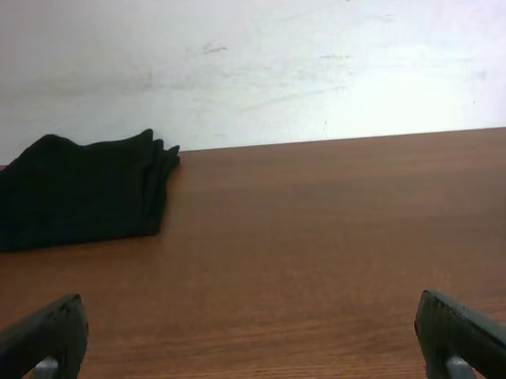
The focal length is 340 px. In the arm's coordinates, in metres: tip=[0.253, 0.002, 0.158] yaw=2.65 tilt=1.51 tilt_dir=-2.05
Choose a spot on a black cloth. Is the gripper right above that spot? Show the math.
Black cloth: at (76, 194)
Where the gripper would land: below the image
Offset right in the image: about -0.257 m
Offset up in the image: about 0.336 m
Image right, in the arm's axes = (cos(yaw), sin(yaw)) = (cos(2.65), sin(2.65)) = (-0.882, 0.472)
Image up, in the arm's axes = (-sin(yaw), cos(yaw)) = (-0.472, -0.882)
Move = offset right * image right + offset up * image up = -0.257 * (-0.882, 0.472) + 0.336 * (-0.472, -0.882) = (0.068, -0.418) m
Goal = tip + move = (0.253, 0.002) + (0.068, -0.418) = (0.321, -0.416) m
Length of the move = sqrt(0.068^2 + (-0.418)^2) = 0.423 m
Lined up (within 0.02 m)? 0.423 >= 0.02, so no
